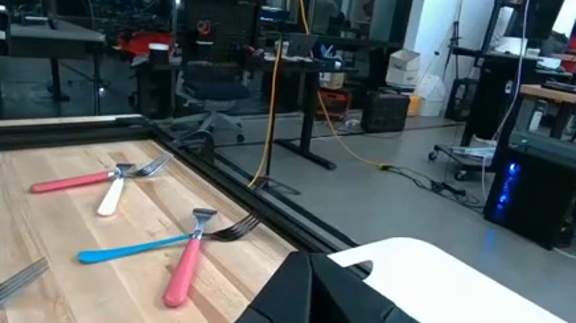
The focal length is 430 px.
How far apart are the fingertips and the fork seen at 235,232 (mm)?
377 millimetres
